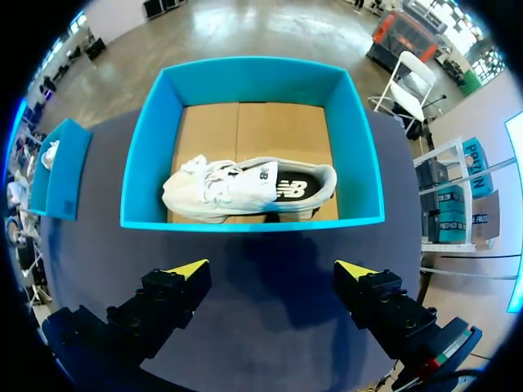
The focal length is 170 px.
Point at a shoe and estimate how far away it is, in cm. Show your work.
Position in the image: (207, 192)
Edge pixels: (248, 214), (250, 159)
Size in pixels = √((250 - 248)² + (214 - 159)²) = 55 px
True size ≈ 7.7 cm
Depth = focal length × true size / size in pixels = 170 × 7.7 / 55 = 23.8 cm
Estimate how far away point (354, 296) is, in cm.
8.8
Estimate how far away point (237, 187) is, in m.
0.224
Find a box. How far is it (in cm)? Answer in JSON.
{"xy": [234, 79], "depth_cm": 28.1}
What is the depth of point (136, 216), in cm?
19.9
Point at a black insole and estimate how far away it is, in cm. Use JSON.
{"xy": [295, 187], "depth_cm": 28.8}
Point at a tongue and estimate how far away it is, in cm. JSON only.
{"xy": [255, 181], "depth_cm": 21.7}
